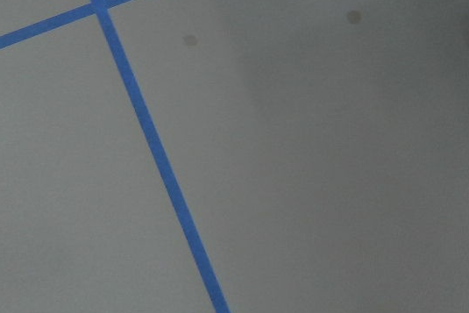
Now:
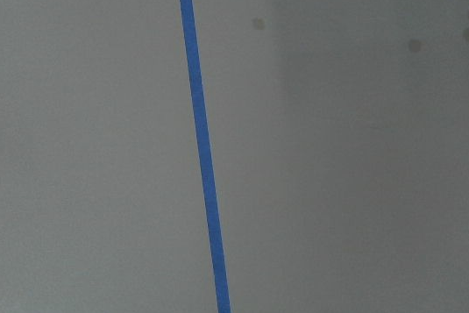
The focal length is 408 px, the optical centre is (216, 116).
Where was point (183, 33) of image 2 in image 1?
[118, 70]
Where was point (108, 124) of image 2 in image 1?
[64, 181]
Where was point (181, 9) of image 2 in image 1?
[110, 47]
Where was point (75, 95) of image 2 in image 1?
[25, 160]
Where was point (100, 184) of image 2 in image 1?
[70, 245]
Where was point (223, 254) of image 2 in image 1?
[217, 285]
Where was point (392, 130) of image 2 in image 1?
[357, 106]
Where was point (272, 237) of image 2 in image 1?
[264, 252]
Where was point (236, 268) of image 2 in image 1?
[235, 297]
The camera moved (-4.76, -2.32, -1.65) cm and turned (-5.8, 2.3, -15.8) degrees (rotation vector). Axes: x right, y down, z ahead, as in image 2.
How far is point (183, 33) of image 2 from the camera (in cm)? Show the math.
In image 1: (118, 70)
Lens distortion: small
Without the rotation = (118, 70) rotated by (5.8, -2.3, 15.8) degrees = (121, -1)
Shift in x = 121 - 183 = -62 px
Pixels from centre = 121 - 216 = -95 px
Depth = (focal length * move right - pixels from centre * move ahead) / shift = (408 * (-4.76) - (-95) * (-1.65)) / (-62) = (-1942.08 - 156.75) / (-62) = -2098.83 / (-62) = 33.9 cm
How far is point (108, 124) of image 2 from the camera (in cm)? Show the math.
In image 1: (64, 181)
Lens distortion: small
Without the rotation = (64, 181) rotated by (5.8, -2.3, 15.8) degrees = (40, 94)
Shift in x = 40 - 108 = -68 px
Pixels from centre = 40 - 216 = -176 px
Depth = (focal length * move right - pixels from centre * move ahead) / shift = (408 * (-4.76) - (-176) * (-1.65)) / (-68) = (-1942.08 - 290.4) / (-68) = -2232.48 / (-68) = 32.8 cm
